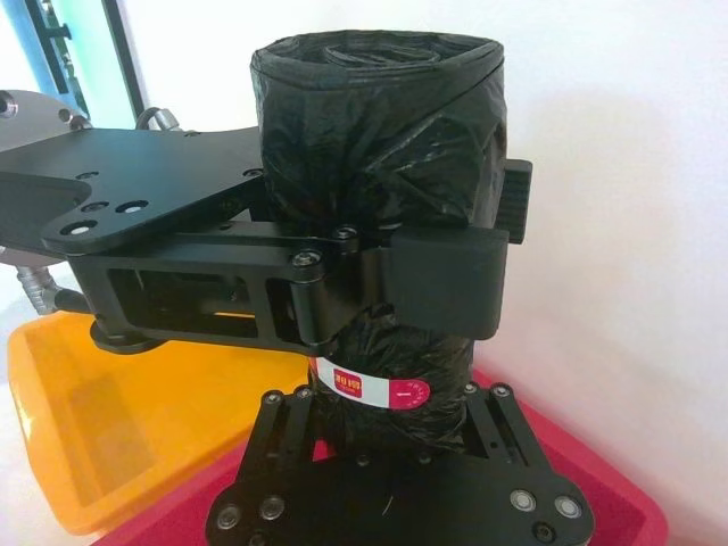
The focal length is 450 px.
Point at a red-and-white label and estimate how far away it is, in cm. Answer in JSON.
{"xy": [372, 391], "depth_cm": 11.1}
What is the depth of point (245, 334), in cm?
9.1
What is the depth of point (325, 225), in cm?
9.4
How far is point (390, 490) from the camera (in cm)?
10.4
